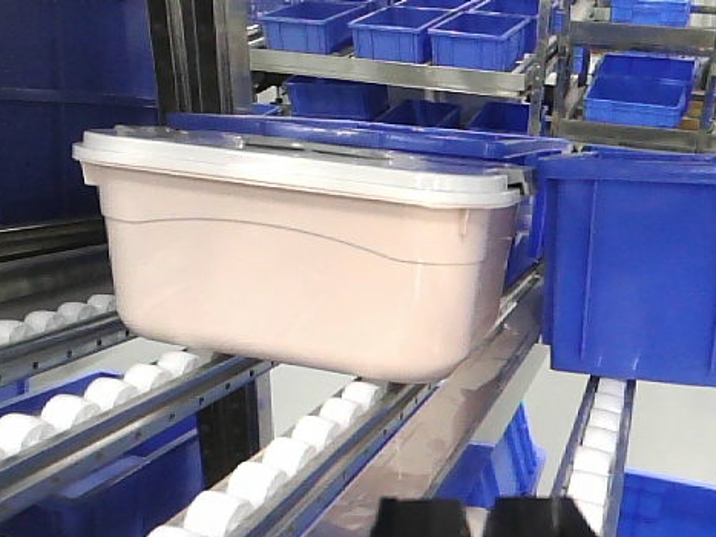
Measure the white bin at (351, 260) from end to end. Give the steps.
Physical size ≈ 28.7 cm
Edge pixels: (106, 223), (501, 283)
Size in pixels = √((501 - 106)² + (283 - 223)²) = 400 px
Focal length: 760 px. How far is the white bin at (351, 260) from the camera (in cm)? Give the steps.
Depth = focal length · physical size / size in pixels = 760 · 28.7 / 400 = 54.5 cm
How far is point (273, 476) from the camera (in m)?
0.402
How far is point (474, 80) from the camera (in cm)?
252.5
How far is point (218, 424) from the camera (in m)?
0.994
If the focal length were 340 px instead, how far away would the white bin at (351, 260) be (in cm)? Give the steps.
Depth = focal length · physical size / size in pixels = 340 · 28.7 / 400 = 24.4 cm
